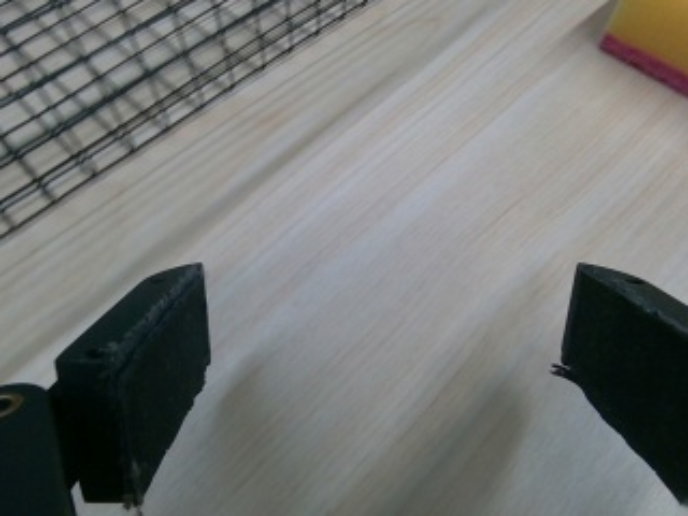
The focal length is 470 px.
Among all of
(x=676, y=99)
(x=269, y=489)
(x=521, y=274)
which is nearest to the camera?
(x=269, y=489)

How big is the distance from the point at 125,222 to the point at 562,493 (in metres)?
0.135

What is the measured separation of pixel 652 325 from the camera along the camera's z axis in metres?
0.072

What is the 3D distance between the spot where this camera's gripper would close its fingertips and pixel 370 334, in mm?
16

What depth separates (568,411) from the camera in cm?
11.3

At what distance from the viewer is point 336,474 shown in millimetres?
107

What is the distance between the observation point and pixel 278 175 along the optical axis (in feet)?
0.482

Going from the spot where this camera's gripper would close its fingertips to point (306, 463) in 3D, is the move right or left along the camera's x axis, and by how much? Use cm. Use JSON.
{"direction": "left", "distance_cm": 1.9}

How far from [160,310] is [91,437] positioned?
2.1 centimetres

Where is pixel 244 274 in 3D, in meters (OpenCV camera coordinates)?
(-0.028, 0.004, 0.131)

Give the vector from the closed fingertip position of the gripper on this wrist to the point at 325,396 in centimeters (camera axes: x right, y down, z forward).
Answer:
(-1.5, 2.7, 0.2)

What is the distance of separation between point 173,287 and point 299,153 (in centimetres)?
8.0

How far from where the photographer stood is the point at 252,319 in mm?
125

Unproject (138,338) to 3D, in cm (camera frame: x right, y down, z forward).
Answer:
(-3.0, 1.2, 6.8)

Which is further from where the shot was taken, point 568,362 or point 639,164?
point 639,164

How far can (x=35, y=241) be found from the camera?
5.32 inches

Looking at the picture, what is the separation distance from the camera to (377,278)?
0.427 feet

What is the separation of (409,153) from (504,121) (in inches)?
1.42

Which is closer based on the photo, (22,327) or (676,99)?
(22,327)

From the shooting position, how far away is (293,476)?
0.351 feet

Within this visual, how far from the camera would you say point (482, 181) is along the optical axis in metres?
0.146

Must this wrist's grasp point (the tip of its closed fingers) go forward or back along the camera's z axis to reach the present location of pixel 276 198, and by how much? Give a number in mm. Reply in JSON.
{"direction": "forward", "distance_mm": 29}

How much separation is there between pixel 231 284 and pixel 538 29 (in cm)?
15.4

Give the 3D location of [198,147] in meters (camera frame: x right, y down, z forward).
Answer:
(-0.047, -0.036, 0.152)

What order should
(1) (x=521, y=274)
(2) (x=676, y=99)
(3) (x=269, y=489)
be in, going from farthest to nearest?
(2) (x=676, y=99) → (1) (x=521, y=274) → (3) (x=269, y=489)

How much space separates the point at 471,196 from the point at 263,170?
0.065 m

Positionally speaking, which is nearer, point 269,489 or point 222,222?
point 269,489
